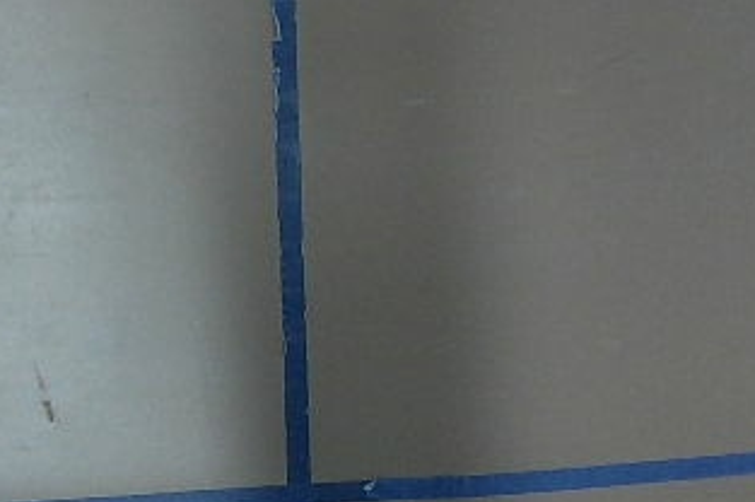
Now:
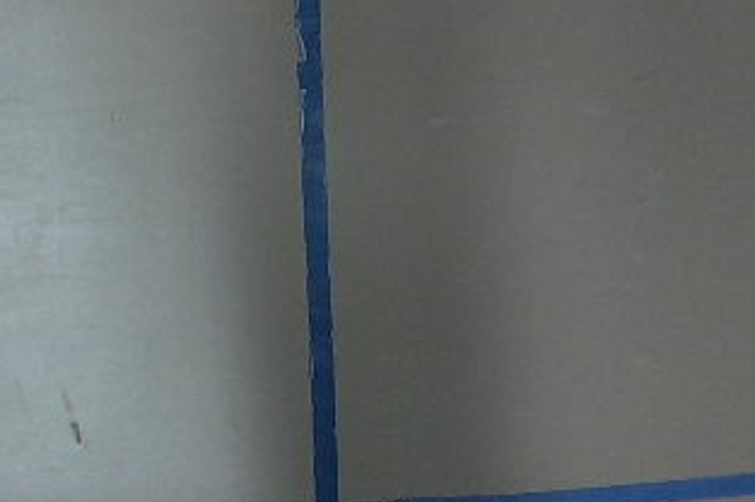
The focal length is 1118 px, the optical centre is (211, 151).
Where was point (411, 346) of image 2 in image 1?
[384, 326]
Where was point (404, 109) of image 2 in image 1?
[378, 90]
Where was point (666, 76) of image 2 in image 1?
[641, 58]
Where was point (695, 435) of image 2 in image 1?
[666, 417]
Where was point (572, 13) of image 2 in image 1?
out of view
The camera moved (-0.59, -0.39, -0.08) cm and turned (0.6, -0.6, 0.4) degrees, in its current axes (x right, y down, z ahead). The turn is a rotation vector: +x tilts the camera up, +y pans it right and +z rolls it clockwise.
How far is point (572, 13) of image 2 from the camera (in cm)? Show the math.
Match in image 1: out of view, so can't triangulate
Estimated depth ≈ 44.3 cm
